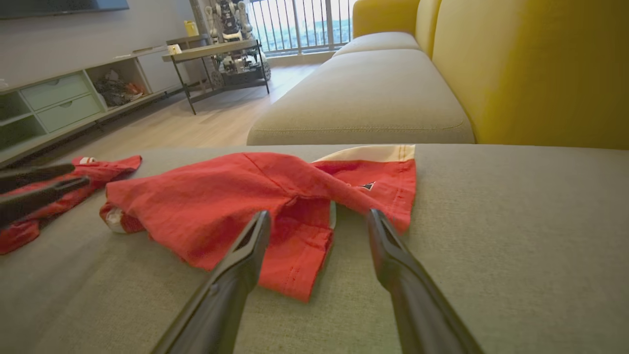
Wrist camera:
Input: Tell me how far into the scene the yellow backrest at column 530, row 69 sits, measured from the camera. Reply in plain English.
Output: Roughly 1.3 feet.
Input: Tell me how far into the scene the red garment at column 236, row 201 sits, measured from the camera. Reply in plain English.
Output: Roughly 0.6 feet.
Input: Tell me how far into the scene point column 409, row 44 sits, measured from the camera. Reply in plain English.
Output: Roughly 4.8 feet.
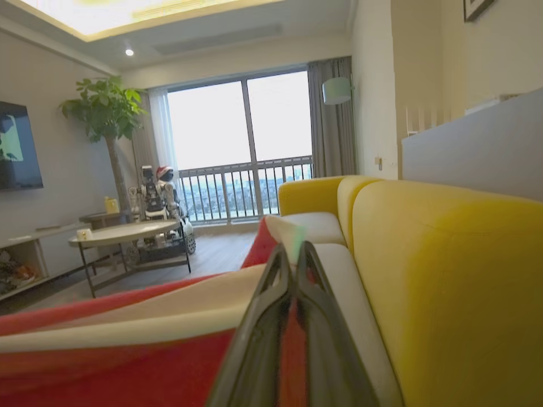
Input: Tell me how far into the scene point column 252, row 96 sits, measured from the camera. Reply in plain English.
Output: Roughly 13.0 feet.
Input: Tell me how far into the scene point column 328, row 255 sits, measured from the camera. Reply in plain English.
Output: Roughly 4.3 feet.
Input: Tell me how far into the scene point column 377, row 256 sits, measured from the camera. Reply in plain English.
Output: Roughly 2.8 feet.
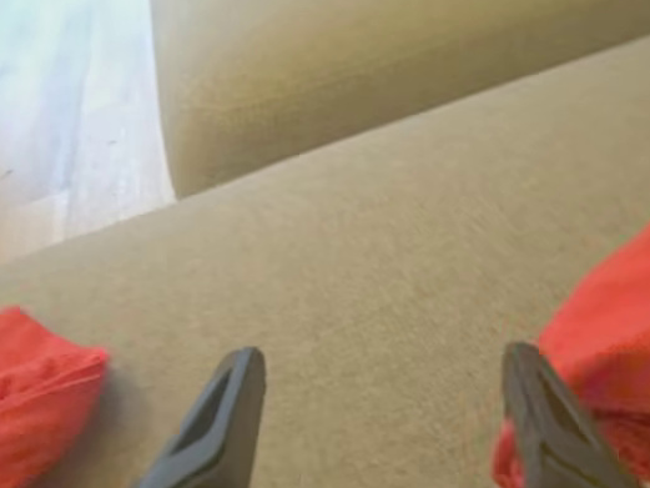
Input: Tell me how far into the scene point column 417, row 361 sits, measured from the camera. Reply in plain English.
Output: Roughly 0.6 feet.
Input: Tell me how far into the scene point column 393, row 130 sits, measured from the camera. Reply in plain English.
Output: Roughly 1.1 feet.
Input: Tell me how far into the scene point column 429, row 216 sits, measured from the camera. Reply in plain English.
Output: Roughly 0.8 feet.
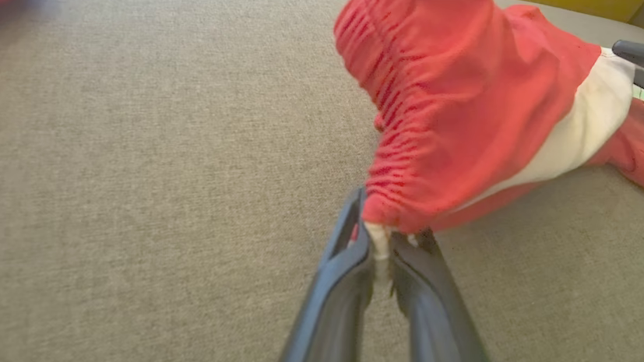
Input: Tell me how far into the scene point column 55, row 285 sits, measured from the camera. Reply in plain English.
Output: Roughly 0.4 feet.
Input: Tell me how far into the scene point column 180, row 147 sits, measured from the camera. Reply in plain English.
Output: Roughly 0.6 feet.
Input: Tell me how far into the scene the gathered waistband at column 450, row 95 sits, measured from the camera. Reply in plain English.
Output: Roughly 0.3 feet.
